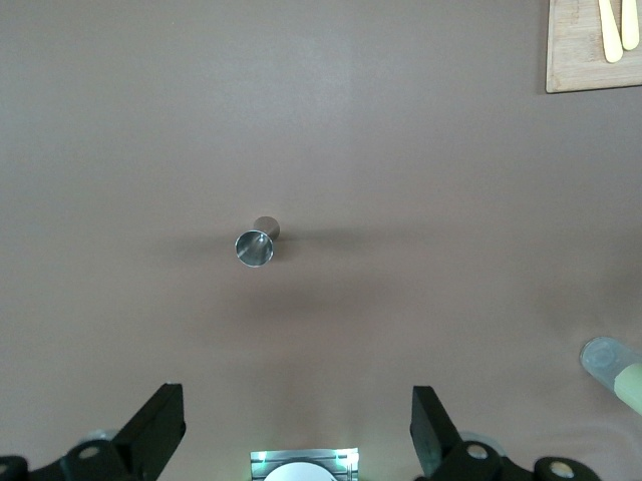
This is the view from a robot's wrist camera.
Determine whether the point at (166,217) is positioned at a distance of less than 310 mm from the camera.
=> no
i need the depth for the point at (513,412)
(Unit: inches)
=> 27.6 in
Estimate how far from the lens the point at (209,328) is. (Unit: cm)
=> 64.0 cm
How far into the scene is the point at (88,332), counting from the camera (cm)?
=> 63.5 cm
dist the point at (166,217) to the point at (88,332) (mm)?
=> 240 mm
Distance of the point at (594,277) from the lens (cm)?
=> 63.7 cm
